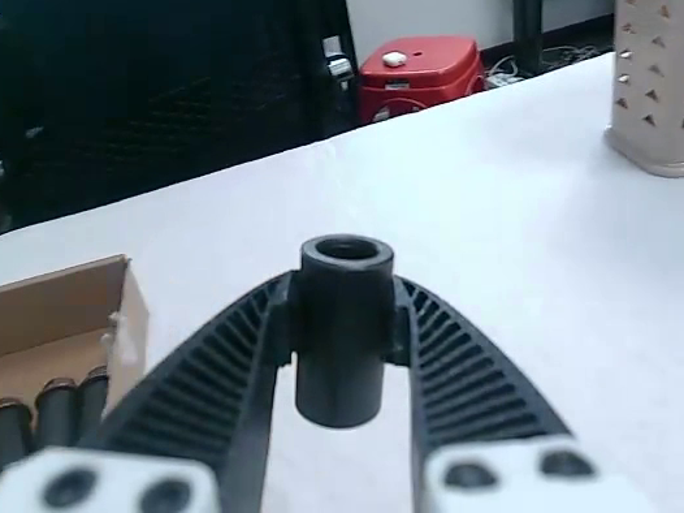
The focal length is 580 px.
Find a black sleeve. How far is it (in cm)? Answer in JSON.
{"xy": [345, 279], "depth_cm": 11.7}
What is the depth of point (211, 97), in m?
0.748
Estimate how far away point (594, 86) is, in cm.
41.5
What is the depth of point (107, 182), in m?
0.762
